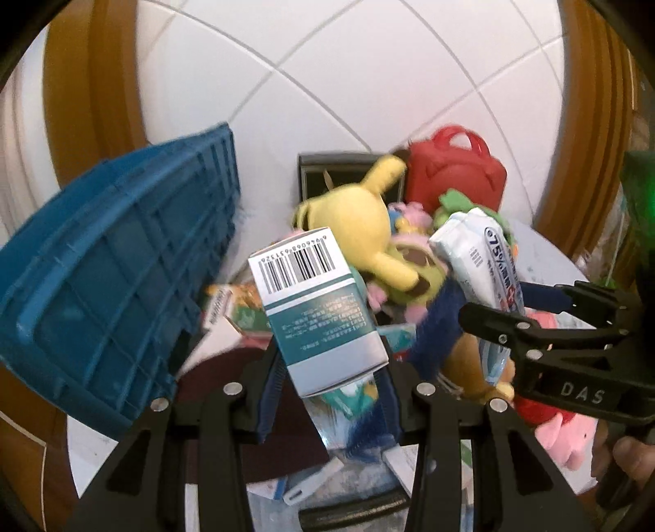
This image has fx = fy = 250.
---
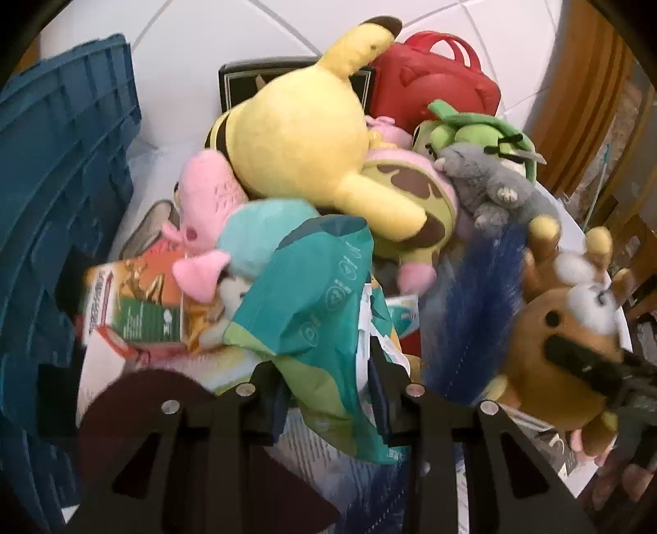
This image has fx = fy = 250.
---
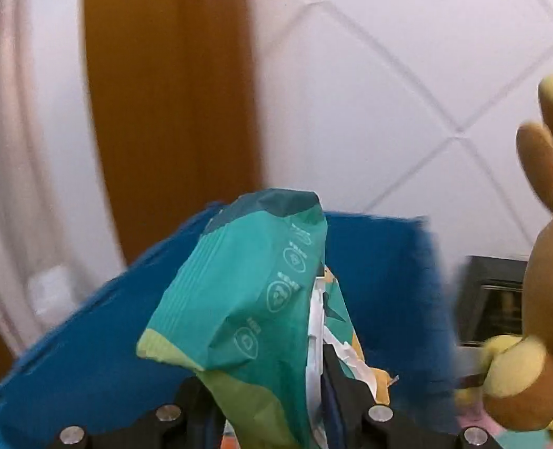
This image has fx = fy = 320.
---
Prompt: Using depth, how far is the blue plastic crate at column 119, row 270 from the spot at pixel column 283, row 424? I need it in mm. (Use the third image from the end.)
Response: 236 mm

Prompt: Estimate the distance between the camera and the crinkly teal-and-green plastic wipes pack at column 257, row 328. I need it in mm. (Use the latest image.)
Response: 95 mm

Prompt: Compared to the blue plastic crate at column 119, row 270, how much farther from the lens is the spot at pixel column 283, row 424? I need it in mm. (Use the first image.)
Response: 76 mm

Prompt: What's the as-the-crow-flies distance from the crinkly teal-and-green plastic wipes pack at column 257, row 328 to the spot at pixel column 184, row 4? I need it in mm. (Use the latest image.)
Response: 681 mm

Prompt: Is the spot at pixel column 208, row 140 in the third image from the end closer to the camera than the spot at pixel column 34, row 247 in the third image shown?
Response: yes

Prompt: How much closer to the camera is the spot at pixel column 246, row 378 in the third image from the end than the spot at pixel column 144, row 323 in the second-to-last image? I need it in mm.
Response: 83 mm

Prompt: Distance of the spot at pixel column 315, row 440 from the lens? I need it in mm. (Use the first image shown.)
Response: 242 mm

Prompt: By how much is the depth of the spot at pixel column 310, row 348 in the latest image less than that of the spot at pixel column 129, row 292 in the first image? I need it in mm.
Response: 88 mm

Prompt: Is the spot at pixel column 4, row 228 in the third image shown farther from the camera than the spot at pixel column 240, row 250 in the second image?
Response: yes

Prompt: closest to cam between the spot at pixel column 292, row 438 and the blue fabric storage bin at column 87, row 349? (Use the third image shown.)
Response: the spot at pixel column 292, row 438

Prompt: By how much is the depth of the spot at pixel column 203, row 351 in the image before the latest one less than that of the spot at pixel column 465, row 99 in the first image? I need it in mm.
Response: 362 mm

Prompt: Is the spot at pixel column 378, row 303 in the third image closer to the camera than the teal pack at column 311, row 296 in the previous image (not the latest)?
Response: no

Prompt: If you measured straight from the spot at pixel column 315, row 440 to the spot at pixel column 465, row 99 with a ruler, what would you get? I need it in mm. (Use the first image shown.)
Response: 897 mm

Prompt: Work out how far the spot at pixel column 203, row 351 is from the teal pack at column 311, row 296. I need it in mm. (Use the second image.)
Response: 133 mm

